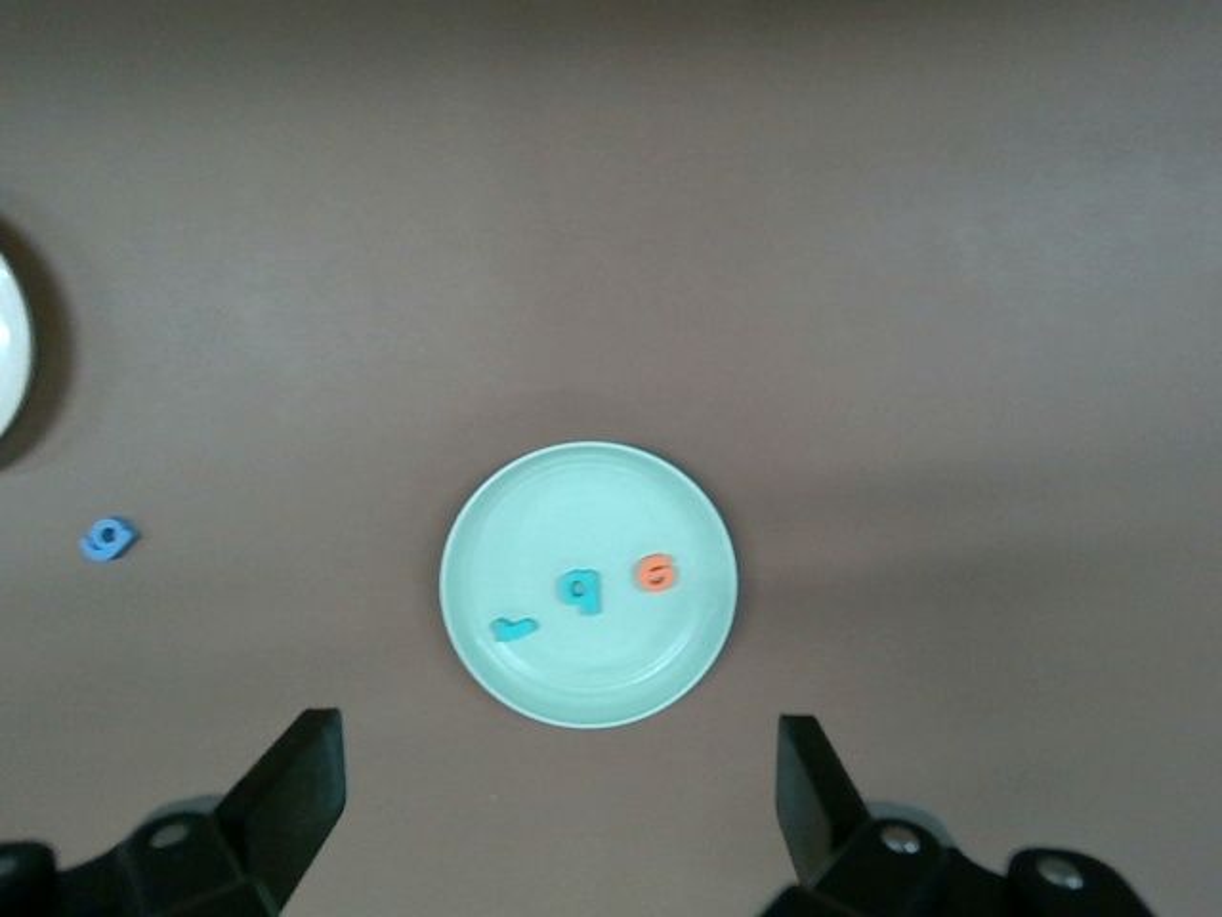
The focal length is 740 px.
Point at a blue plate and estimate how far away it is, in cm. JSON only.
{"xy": [592, 577], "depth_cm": 51.3}
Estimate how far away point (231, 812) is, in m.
0.114
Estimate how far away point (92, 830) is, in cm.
54.2
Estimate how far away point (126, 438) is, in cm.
50.9
